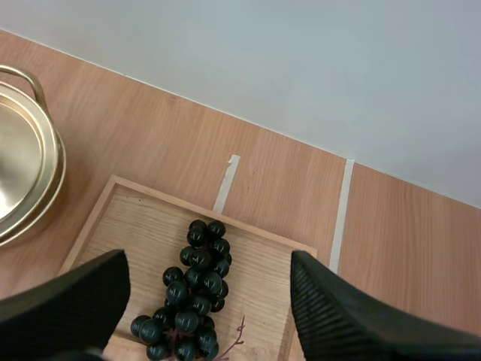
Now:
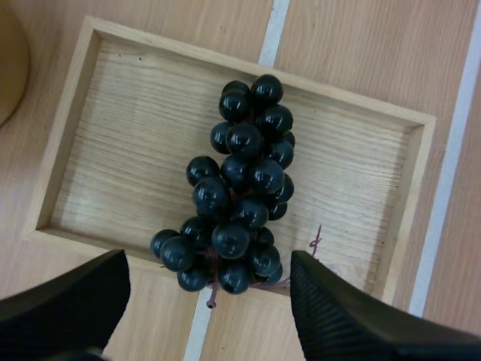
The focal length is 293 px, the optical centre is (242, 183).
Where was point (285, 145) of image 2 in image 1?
[224, 263]
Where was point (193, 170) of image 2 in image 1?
[167, 275]
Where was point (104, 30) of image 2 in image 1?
[121, 183]
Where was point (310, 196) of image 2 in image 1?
[240, 297]
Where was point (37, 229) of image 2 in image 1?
hidden
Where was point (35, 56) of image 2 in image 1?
[70, 192]
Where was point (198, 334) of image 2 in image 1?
out of view
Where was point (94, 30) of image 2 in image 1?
[115, 183]
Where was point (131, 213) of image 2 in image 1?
hidden
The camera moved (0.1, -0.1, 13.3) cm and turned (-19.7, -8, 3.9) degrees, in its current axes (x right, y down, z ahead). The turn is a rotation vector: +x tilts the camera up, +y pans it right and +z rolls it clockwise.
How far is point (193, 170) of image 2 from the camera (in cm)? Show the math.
Match in image 1: (167, 275)
Lens distortion: small
Corrected for the turn = (167, 275) rotated by (19.7, 8, -3.9) degrees = (215, 174)
Shift in x = 215 - 193 = 22 px
Pixels from centre = 215 - 242 = -27 px
Depth = (focal length * move right - pixels from centre * move ahead) / shift = (293 * 0.1 - (-27) * 13.3) / 22 = (29.3 - (-359.1)) / 22 = 388.4 / 22 = 17.7 cm
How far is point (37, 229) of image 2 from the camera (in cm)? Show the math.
Match in image 1: hidden, so can't triangulate
Depth by eye ≈ 19.9 cm
